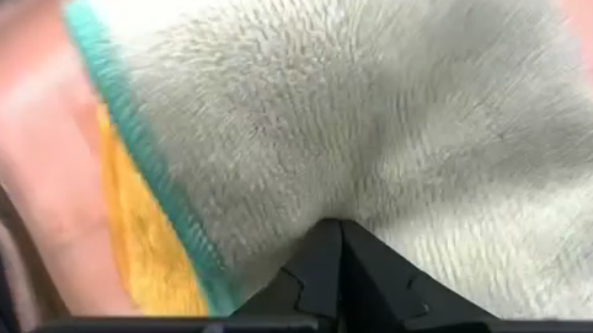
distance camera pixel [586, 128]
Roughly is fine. roughly 11 cm
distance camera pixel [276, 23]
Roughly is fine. roughly 10 cm
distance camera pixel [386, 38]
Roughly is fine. roughly 10 cm
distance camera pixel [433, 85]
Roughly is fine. roughly 11 cm
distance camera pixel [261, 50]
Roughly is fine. roughly 10 cm
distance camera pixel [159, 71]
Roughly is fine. roughly 9 cm
